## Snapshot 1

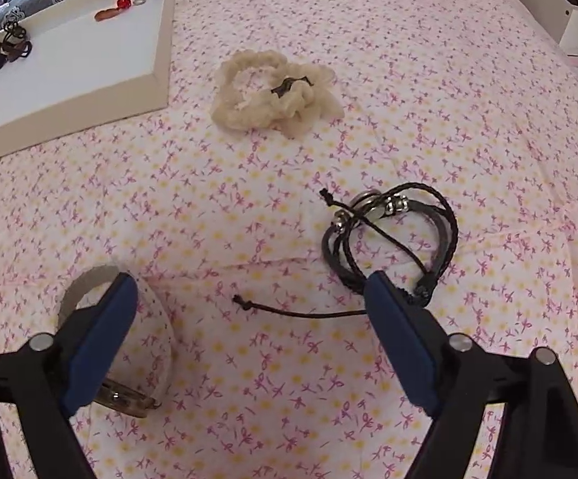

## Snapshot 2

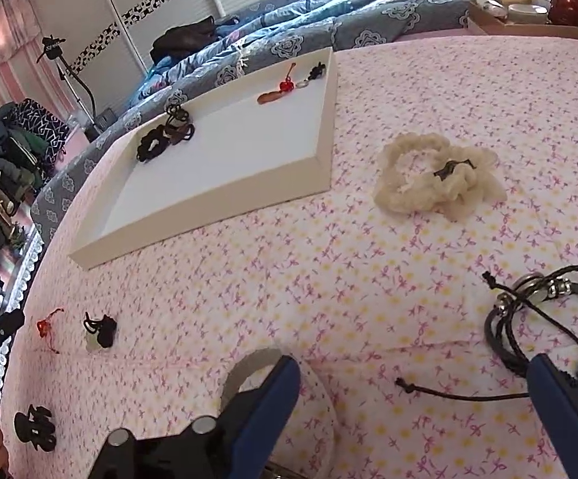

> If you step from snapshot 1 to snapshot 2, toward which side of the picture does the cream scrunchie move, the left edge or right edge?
right edge
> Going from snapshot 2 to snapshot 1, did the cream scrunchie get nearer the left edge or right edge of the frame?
left edge
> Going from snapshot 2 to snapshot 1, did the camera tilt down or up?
down
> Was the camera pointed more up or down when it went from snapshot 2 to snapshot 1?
down
